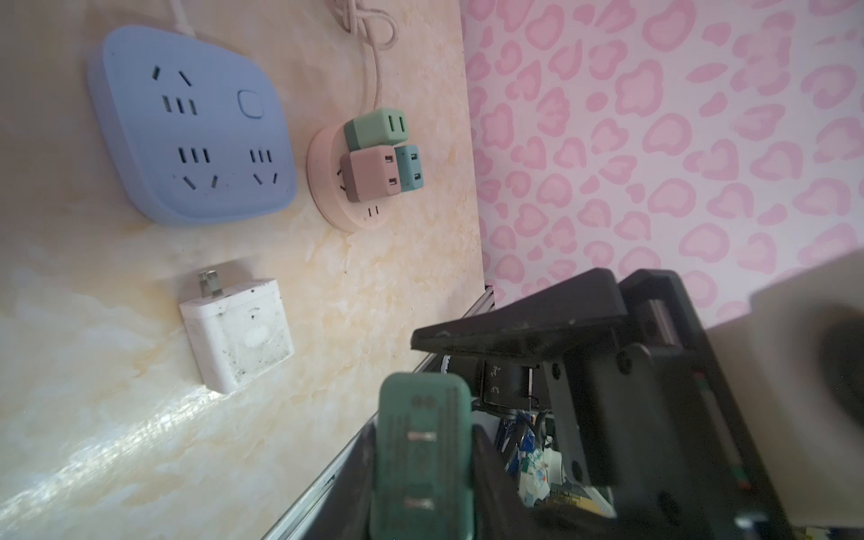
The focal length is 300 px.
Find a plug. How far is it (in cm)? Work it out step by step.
Pixel: (379, 128)
Endpoints: (344, 132), (406, 124)
Size in pixels = √((406 − 344)² + (132 − 124)²) = 63 px
Real size ≈ 5.8 cm
Distance = focal length × real size / size in pixels = 300 × 5.8 / 63 = 27.6 cm
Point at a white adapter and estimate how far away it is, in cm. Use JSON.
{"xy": [235, 321], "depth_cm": 19.3}
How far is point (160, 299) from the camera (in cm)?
18.5
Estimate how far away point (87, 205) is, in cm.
15.8
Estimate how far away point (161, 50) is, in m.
0.162
